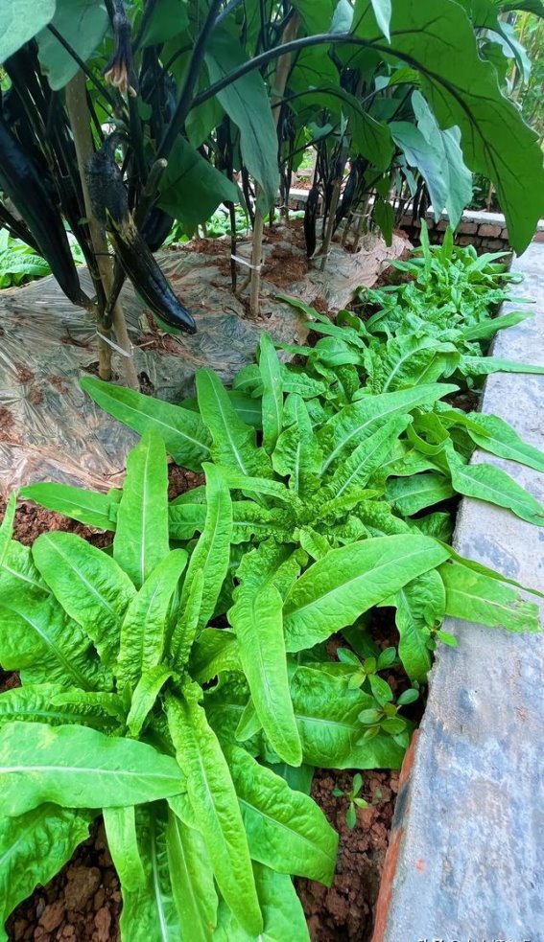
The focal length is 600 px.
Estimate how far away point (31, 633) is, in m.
0.604
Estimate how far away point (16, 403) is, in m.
0.854
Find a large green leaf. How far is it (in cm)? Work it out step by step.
Position in the image: (267, 647)
Edges: (253, 551), (284, 760)
Size in pixels = √((284 − 253)² + (760 − 551)²) = 211 px
Physical size ≈ 19.4 cm
Depth = focal length × physical size / size in pixels = 600 × 19.4 / 211 = 55.2 cm
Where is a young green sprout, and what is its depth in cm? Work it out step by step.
Position in the image: (388, 714)
Edges: (372, 738), (390, 688)
Size in pixels = √((390 − 372)² + (738 − 688)²) = 53 px
Physical size ≈ 5.3 cm
Depth = focal length × physical size / size in pixels = 600 × 5.3 / 53 = 60.0 cm
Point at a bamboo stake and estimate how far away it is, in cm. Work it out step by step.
Position in the image: (98, 235)
Edges: (72, 80), (127, 384)
Size in pixels = √((127 − 72)² + (384 − 80)²) = 309 px
Physical size ≈ 39.1 cm
Depth = focal length × physical size / size in pixels = 600 × 39.1 / 309 = 75.9 cm
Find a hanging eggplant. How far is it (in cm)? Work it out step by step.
Position in the image: (130, 239)
Edges: (92, 156), (178, 329)
Size in pixels = √((178 − 92)² + (329 − 156)²) = 193 px
Physical size ≈ 22.5 cm
Depth = focal length × physical size / size in pixels = 600 × 22.5 / 193 = 69.9 cm
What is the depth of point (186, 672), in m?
0.616
